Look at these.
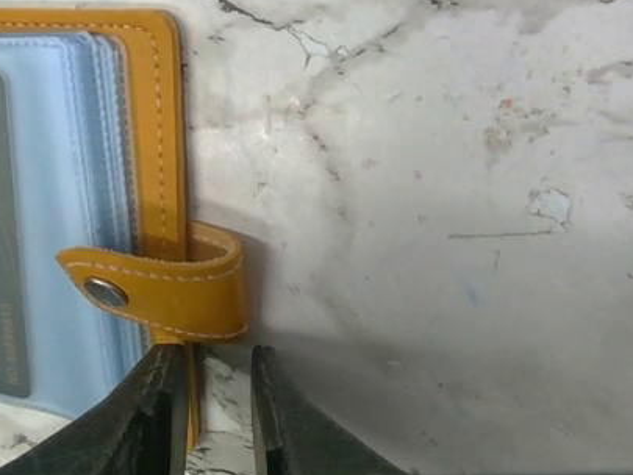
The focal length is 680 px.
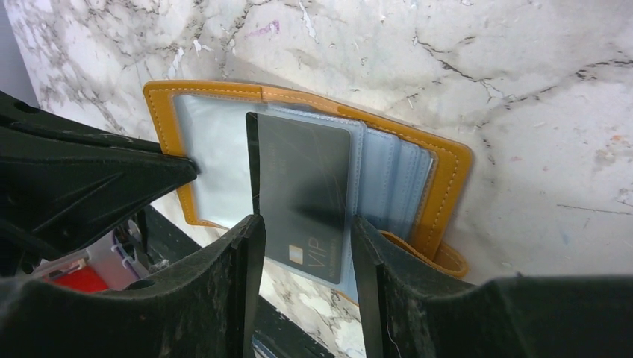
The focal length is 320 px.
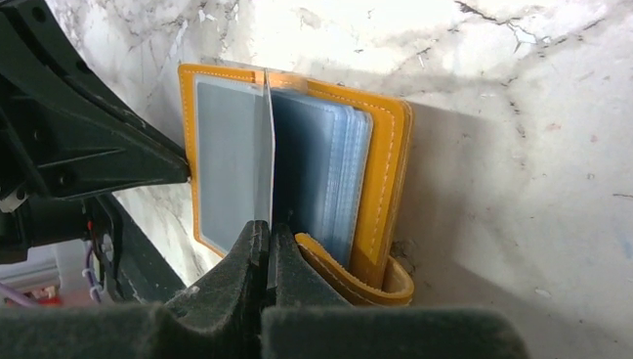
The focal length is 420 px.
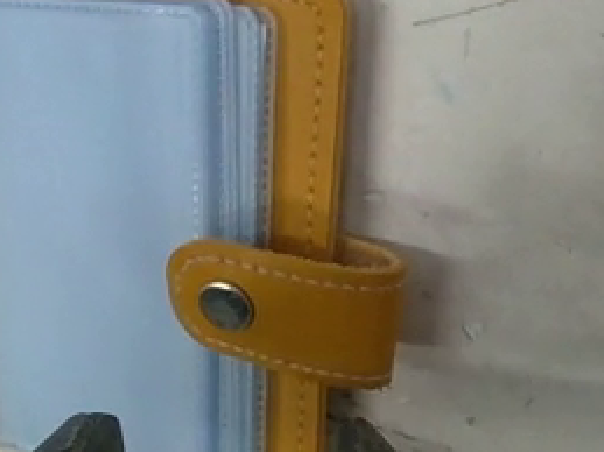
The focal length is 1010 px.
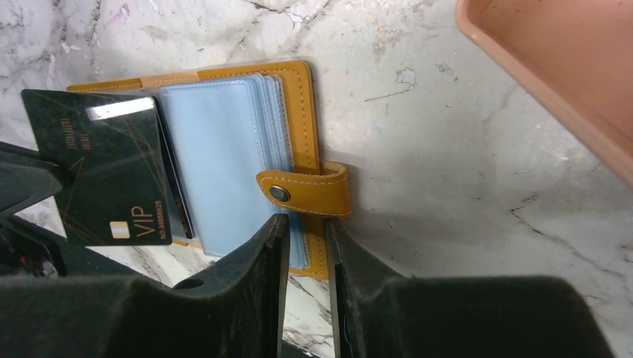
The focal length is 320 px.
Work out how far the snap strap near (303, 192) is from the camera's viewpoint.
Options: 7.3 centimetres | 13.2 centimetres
13.2 centimetres
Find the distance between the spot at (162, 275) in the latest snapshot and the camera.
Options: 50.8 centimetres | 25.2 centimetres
25.2 centimetres
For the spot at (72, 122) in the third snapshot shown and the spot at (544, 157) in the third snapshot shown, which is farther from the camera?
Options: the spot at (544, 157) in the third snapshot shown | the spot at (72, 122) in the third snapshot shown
the spot at (72, 122) in the third snapshot shown
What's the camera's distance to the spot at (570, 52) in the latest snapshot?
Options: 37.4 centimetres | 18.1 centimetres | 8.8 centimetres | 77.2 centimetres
8.8 centimetres
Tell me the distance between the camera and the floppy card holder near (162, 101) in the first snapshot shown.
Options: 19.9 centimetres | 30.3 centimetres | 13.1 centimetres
13.1 centimetres
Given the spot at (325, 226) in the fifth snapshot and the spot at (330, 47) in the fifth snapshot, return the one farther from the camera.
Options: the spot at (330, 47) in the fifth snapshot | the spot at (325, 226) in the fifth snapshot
the spot at (325, 226) in the fifth snapshot
